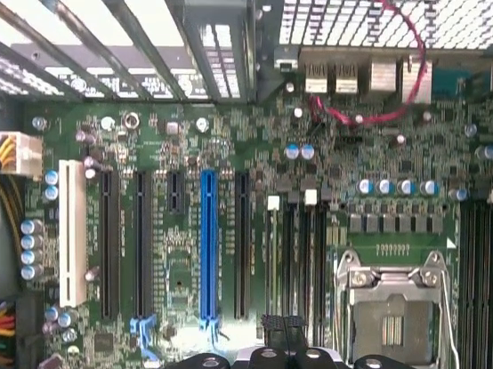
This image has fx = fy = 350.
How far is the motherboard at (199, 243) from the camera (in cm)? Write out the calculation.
True size ≈ 27.3 cm
Opposite edges: (40, 255), (465, 225)
Size in pixels = √((465 − 40)² + (255 − 225)²) = 426 px
Depth = focal length × true size ÷ size in pixels = 350 × 27.3 ÷ 426 = 22.4 cm
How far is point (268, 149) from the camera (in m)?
0.223
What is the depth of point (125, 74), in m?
0.176
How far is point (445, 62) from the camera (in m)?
0.200
